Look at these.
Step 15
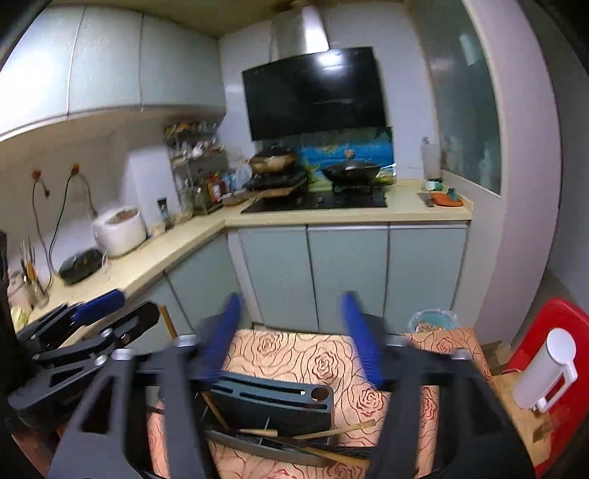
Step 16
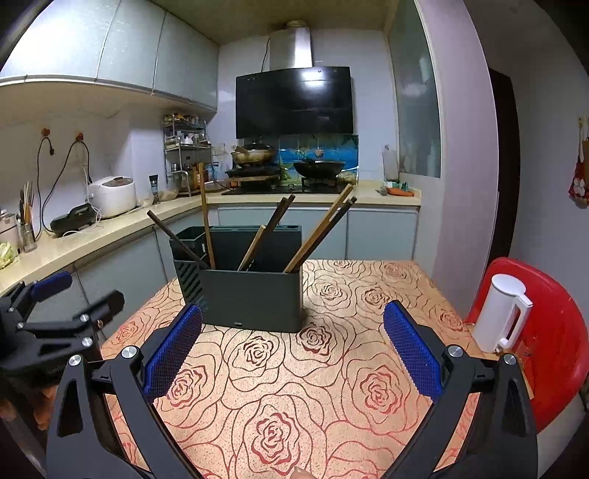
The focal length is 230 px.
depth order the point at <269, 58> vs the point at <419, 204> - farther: the point at <269, 58>
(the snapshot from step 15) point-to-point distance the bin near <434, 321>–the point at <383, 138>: 108 centimeters
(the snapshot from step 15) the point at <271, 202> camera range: 125 centimeters
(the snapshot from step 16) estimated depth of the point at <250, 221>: 124 centimeters
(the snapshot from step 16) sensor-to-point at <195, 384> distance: 24 centimeters
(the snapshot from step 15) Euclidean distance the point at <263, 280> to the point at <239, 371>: 82 centimeters
